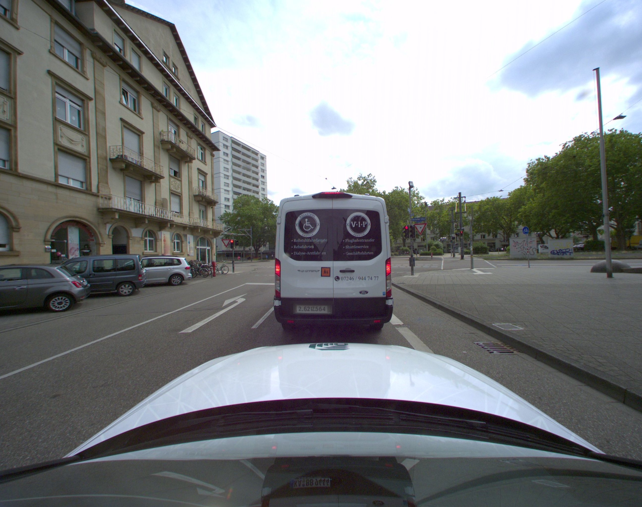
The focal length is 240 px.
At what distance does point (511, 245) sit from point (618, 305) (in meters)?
22.6

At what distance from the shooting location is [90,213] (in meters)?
14.9

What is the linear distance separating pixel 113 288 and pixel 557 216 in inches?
2343

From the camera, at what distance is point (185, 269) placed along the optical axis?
13.8 m

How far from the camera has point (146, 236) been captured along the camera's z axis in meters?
20.6

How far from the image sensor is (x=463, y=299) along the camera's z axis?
6.76m

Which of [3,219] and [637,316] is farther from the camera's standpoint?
[3,219]

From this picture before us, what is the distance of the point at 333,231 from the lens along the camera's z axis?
394cm

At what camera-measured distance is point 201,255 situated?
3086 cm

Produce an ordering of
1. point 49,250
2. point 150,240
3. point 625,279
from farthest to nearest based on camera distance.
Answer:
point 150,240 → point 49,250 → point 625,279

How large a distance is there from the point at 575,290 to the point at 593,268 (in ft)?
24.1

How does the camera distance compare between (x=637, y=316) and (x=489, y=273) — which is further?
(x=489, y=273)

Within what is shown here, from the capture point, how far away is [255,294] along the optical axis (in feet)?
31.0

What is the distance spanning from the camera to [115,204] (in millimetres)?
15671

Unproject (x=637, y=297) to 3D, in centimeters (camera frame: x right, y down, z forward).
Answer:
(743, 107, 573)

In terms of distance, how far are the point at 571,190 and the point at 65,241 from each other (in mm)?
66006

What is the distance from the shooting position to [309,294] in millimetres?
3844

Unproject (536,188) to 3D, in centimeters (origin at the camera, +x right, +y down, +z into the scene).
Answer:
(4869, -1446, 5549)

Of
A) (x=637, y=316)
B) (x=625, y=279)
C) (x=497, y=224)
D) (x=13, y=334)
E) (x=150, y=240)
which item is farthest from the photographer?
(x=497, y=224)

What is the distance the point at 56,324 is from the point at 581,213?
200ft

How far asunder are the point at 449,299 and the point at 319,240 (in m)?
4.91

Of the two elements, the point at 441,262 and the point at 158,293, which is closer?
the point at 158,293

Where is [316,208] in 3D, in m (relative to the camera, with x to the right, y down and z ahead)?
(-0.15, -0.72, 4.01)
